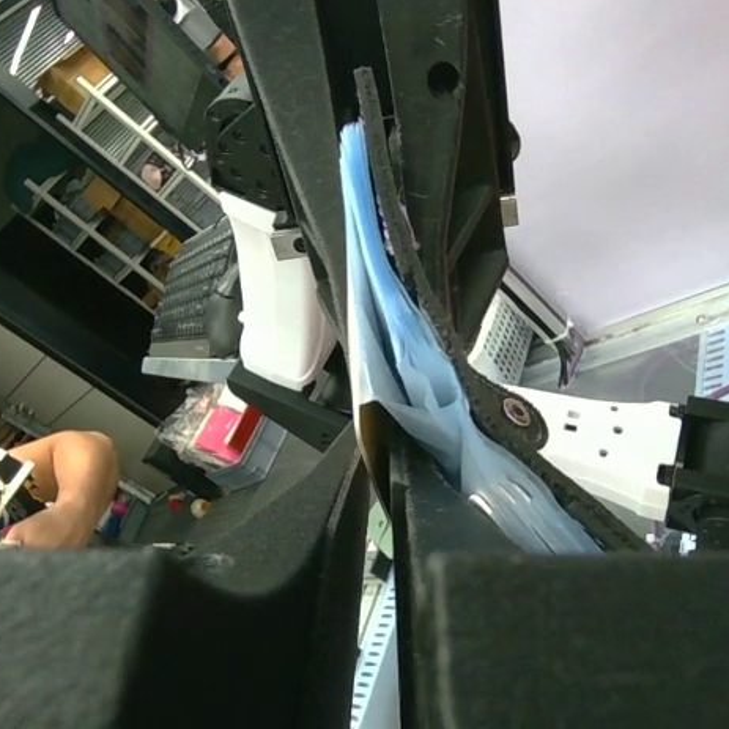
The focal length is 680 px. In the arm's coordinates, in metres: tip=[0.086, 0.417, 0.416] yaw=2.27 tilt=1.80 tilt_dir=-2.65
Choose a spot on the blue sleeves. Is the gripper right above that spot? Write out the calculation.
Blue sleeves: pixel (411, 336)
Spot straight below the gripper: below the image
Error right in the image ≈ 0.031 m
Error up in the image ≈ -0.025 m (measured parallel to the ground, though from here the point appears above the landing spot)
Image right, in the arm's axes = (cos(yaw), sin(yaw)) = (cos(2.27), sin(2.27)) = (-0.644, 0.765)
Image up, in the arm's axes = (-sin(yaw), cos(yaw)) = (-0.765, -0.644)
Move = error right * image right + error up * image up = 0.031 * (-0.644, 0.765) + (-0.025) * (-0.765, -0.644) = (-0.001, 0.040) m
Goal = tip + move = (0.086, 0.417) + (-0.001, 0.040) = (0.085, 0.457) m
Distance to move = sqrt((-0.001)^2 + 0.040^2) = 0.040 m
Lined up (within 0.02 m)? 0.040 >= 0.02, so no
